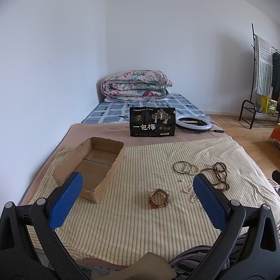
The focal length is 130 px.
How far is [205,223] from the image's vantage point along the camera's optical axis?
10.86 inches

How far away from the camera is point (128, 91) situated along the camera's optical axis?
1317mm

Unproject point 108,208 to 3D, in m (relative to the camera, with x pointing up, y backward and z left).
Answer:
(-0.197, -0.336, 0.087)

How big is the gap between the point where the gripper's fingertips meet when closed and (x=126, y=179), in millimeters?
322

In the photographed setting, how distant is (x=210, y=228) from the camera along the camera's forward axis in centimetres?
25.8

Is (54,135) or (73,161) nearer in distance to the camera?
(73,161)

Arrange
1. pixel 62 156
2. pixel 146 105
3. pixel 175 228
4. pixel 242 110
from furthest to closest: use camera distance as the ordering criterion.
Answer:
pixel 242 110 → pixel 146 105 → pixel 62 156 → pixel 175 228

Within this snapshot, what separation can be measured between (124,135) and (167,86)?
2.927 feet

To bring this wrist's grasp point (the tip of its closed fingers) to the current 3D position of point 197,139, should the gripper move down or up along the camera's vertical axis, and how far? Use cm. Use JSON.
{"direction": "up", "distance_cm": 3.2}

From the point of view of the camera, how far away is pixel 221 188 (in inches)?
14.35

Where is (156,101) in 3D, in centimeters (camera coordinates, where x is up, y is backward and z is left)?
(41.5, -136.6, -17.9)

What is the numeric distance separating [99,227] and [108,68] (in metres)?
1.812

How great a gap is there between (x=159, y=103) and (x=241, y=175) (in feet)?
3.507

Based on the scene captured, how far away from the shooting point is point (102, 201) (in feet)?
1.172

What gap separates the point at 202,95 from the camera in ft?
5.923

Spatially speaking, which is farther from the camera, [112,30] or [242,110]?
[242,110]

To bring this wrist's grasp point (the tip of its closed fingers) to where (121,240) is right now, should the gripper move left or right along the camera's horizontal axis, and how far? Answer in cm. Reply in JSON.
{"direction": "left", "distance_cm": 3.9}

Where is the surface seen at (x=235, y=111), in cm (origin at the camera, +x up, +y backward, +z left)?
(50.2, -190.7, -173.2)

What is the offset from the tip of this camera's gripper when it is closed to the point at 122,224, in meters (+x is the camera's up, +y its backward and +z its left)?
(-0.190, -0.163, 0.041)

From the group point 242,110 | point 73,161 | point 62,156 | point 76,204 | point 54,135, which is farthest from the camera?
point 242,110

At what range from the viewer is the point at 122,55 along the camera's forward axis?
150.8cm

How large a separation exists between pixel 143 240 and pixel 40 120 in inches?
23.70

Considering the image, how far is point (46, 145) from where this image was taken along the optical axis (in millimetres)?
523

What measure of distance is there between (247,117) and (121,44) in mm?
2407

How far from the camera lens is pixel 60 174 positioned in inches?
15.16

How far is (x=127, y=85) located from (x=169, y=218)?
1270mm
